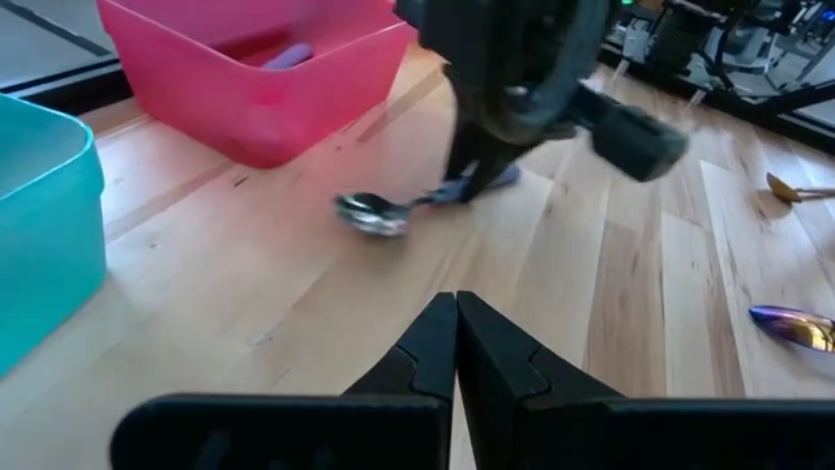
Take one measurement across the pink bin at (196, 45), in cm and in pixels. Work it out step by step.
Real size ≈ 17.9 cm
Opposite edges: (131, 84), (390, 84)
Apparent size = 390 − 131 = 259 px
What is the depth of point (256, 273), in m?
0.200
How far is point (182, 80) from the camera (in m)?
0.229
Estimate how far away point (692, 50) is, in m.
0.559
